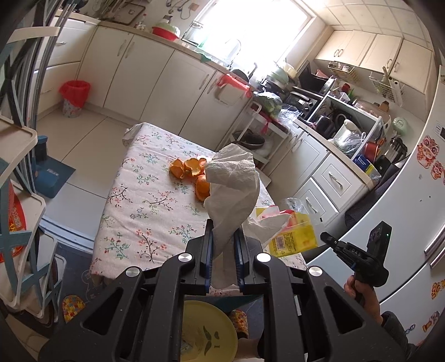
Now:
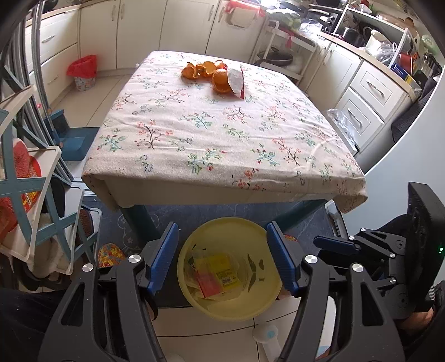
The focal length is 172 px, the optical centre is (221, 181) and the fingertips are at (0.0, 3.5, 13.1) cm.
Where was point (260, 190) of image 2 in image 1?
[227, 295]
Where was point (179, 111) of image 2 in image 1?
[169, 222]
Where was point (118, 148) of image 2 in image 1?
[124, 256]
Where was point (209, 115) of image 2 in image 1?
[193, 229]
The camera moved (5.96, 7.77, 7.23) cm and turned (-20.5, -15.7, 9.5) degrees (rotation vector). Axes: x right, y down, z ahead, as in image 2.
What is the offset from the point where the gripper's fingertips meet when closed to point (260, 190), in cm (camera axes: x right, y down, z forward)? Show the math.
Same point in image 1: (227, 295)
Lens distortion: too large to triangulate
Depth by eye ≈ 20.4 cm
Right of the camera = (x - centre x) × depth / focal length = (260 - 221) × 20.4 / 172 = 4.6 cm
Down from the camera = (y - centre y) × depth / focal length = (190 - 181) × 20.4 / 172 = 1.1 cm
From the fingertips = (right, down, depth) - fingertips = (4.6, 1.1, 20.4) - (0.0, 3.5, 13.1) = (4.6, -2.4, 7.3) cm
Would the fingertips close on that exact spot? no
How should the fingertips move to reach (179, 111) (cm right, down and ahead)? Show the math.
Same point in image 1: (169, 222)
Lens distortion: too large to triangulate
Depth by eye ≈ 24.2 cm
Right of the camera ≈ -6.4 cm
Down from the camera ≈ -10.7 cm
From the fingertips = (right, down, depth) - fingertips = (-6.4, -10.7, 24.2) - (0.0, 3.5, 13.1) = (-6.4, -14.2, 11.1) cm
Would the fingertips close on that exact spot? no
